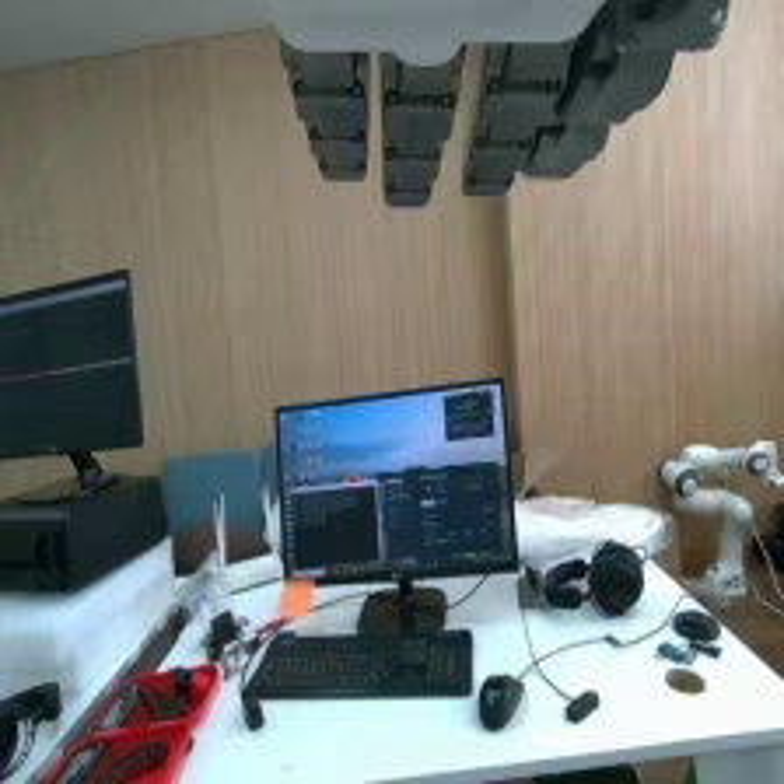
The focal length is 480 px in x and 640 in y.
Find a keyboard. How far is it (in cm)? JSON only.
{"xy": [348, 666], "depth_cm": 95.5}
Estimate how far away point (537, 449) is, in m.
2.635
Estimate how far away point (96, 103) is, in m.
2.786
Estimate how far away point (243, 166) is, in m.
2.734
